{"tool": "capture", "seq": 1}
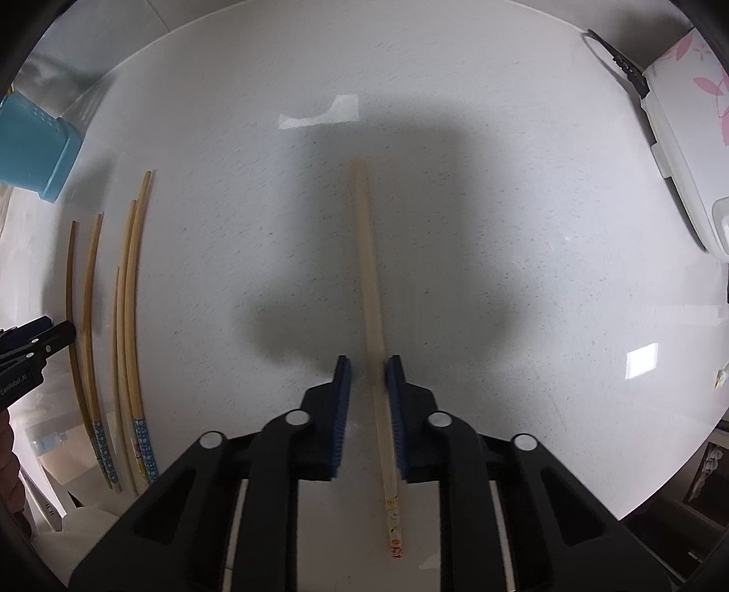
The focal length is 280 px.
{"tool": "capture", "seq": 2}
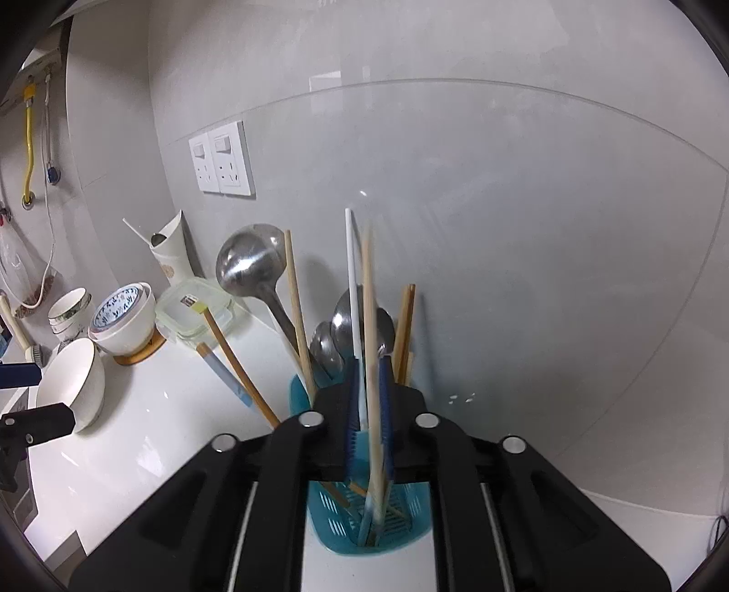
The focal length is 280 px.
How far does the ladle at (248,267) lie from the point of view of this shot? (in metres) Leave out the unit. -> 0.19
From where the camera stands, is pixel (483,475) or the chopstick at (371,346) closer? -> pixel (483,475)
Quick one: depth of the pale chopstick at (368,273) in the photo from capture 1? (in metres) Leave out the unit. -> 0.13
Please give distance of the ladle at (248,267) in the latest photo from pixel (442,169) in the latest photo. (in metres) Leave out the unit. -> 0.15
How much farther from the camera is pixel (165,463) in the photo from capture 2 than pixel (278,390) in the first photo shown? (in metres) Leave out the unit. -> 0.12
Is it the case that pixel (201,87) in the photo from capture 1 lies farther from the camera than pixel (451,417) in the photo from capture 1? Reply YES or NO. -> YES
